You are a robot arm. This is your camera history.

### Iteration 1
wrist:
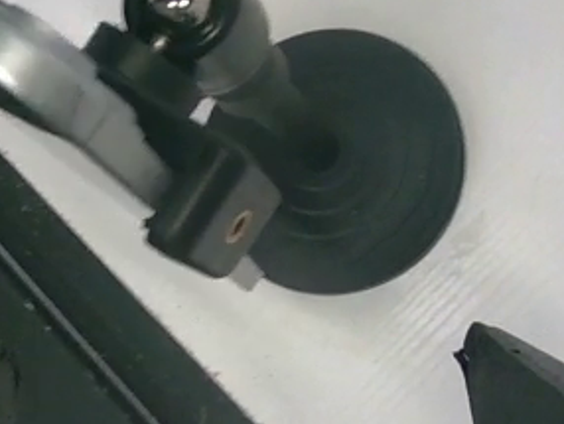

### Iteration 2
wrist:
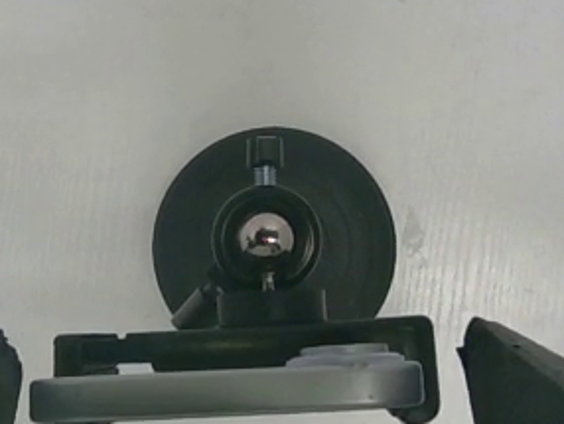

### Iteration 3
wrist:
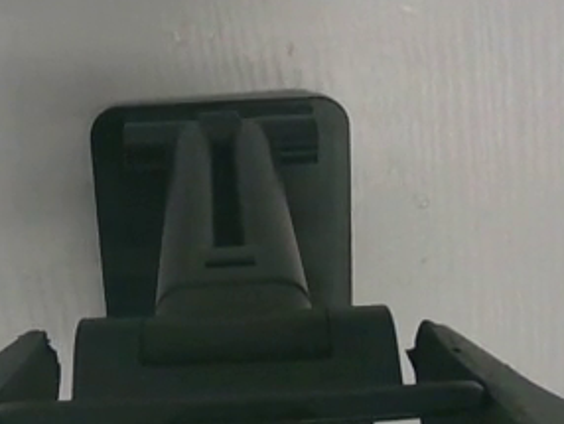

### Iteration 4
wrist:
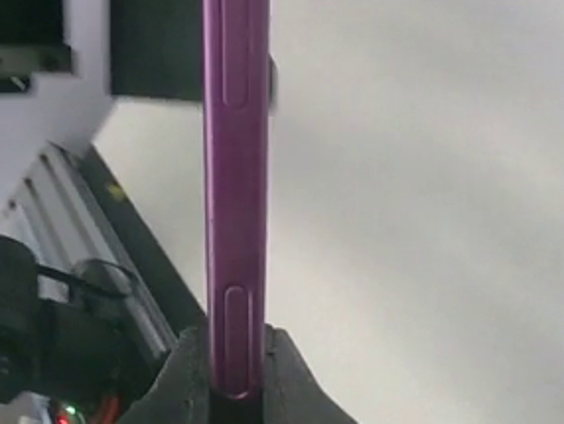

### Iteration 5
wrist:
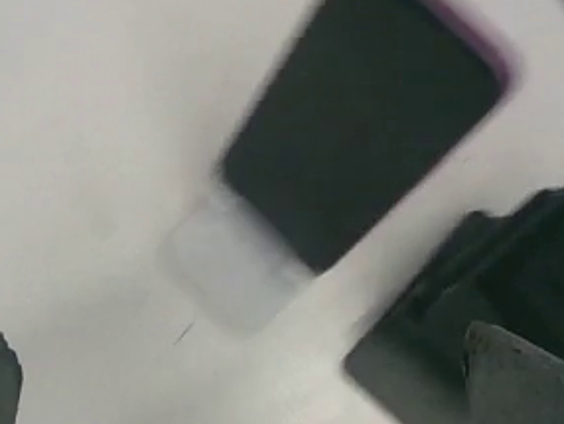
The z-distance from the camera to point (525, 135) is forty-three centimetres.
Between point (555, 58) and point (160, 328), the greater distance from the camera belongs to point (555, 58).
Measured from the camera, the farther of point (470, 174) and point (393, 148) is point (470, 174).
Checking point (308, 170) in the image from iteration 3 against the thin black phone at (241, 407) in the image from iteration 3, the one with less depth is the thin black phone at (241, 407) in the image from iteration 3.
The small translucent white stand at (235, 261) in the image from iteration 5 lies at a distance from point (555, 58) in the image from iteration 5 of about twenty-two centimetres.
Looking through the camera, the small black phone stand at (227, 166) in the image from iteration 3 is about eighteen centimetres away.
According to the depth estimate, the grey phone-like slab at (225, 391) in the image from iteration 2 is fourteen centimetres from the camera.
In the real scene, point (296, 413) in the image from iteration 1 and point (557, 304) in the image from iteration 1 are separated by eleven centimetres, point to point.
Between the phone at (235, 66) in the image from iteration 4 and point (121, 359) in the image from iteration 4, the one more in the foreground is the phone at (235, 66) in the image from iteration 4.
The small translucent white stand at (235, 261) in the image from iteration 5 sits thirty-nine centimetres from the camera.
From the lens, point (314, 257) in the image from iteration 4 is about forty-five centimetres away.
